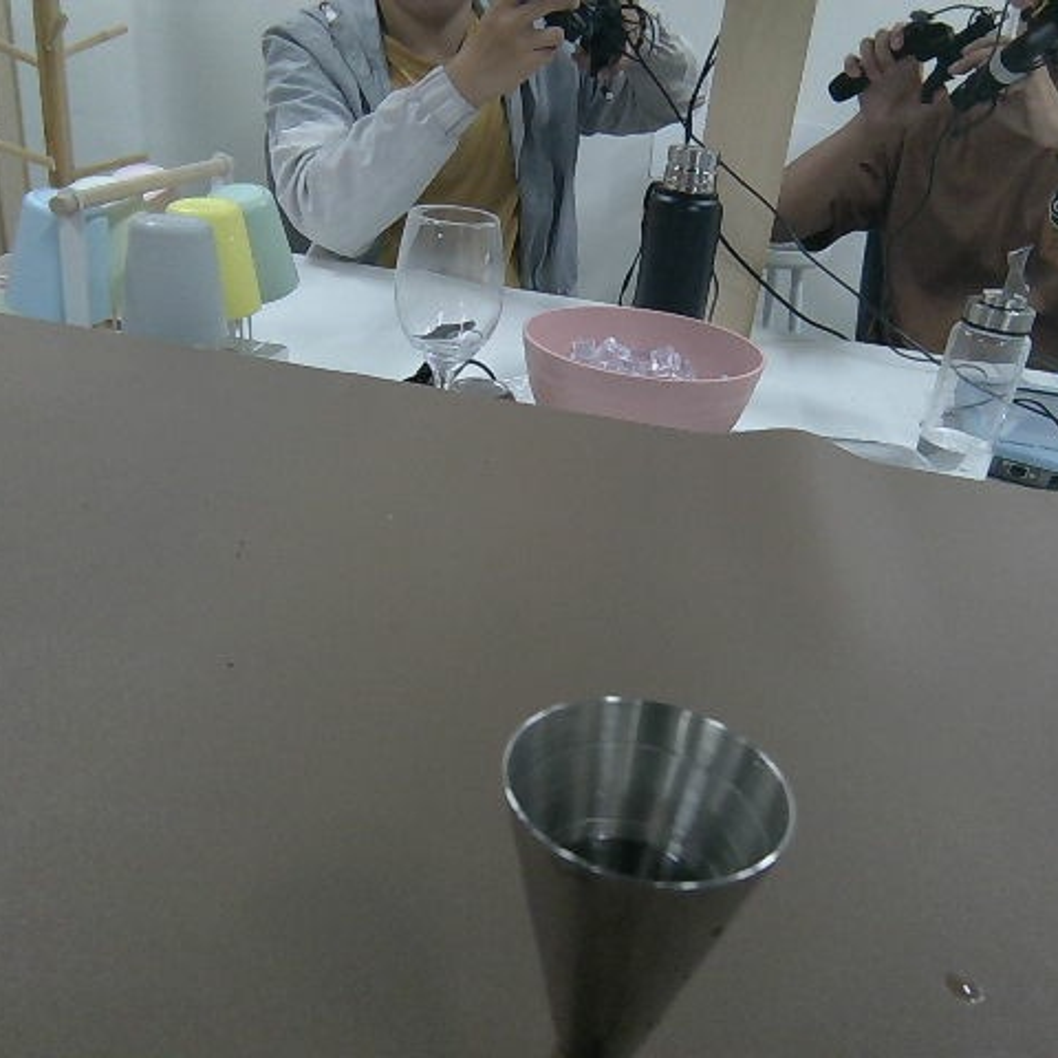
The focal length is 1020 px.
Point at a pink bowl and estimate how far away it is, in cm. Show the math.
Position in the image: (706, 402)
Endpoints: (525, 346), (754, 384)
Apparent span = √((754 - 525)² + (384 - 346)²) = 232 px
True span ≈ 17.5 cm
Distance from the camera = focal length · true span / apparent span = 1020 · 17.5 / 232 = 76.9 cm
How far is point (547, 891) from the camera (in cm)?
15.8
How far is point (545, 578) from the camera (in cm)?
45.1
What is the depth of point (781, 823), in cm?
16.6
